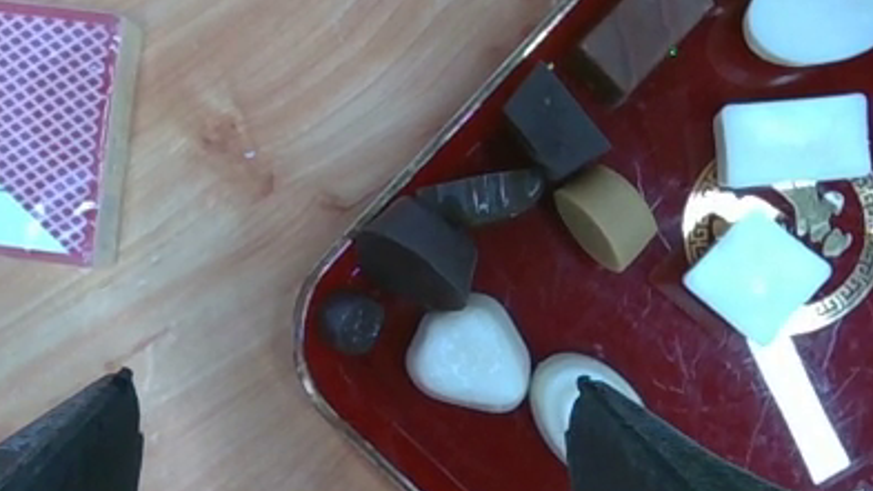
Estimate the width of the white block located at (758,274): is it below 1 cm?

nope

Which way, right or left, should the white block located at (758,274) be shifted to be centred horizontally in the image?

left

